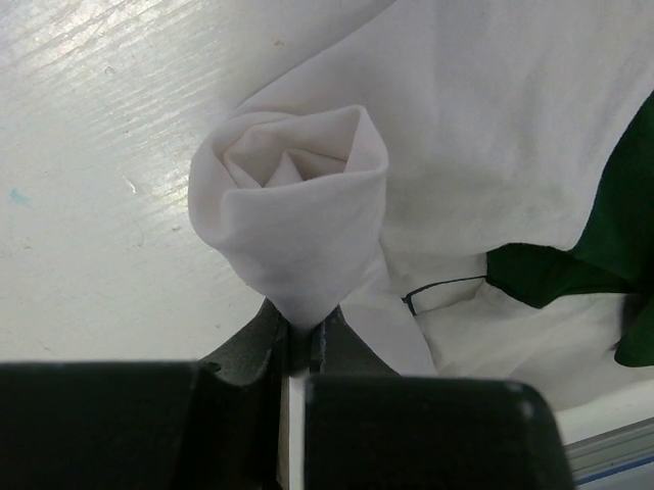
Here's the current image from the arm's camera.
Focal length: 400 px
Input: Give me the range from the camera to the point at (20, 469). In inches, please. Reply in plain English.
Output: It's about 1.1in away.
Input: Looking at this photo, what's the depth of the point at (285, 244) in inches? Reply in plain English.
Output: Somewhere near 4.1in.
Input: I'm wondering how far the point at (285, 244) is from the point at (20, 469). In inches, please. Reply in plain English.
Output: Around 3.1in.
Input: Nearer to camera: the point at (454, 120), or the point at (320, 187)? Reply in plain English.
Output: The nearer one is the point at (320, 187).
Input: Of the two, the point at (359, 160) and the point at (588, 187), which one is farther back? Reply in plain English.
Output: The point at (588, 187) is the farther one.
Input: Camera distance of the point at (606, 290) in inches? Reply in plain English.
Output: 7.9in, roughly.
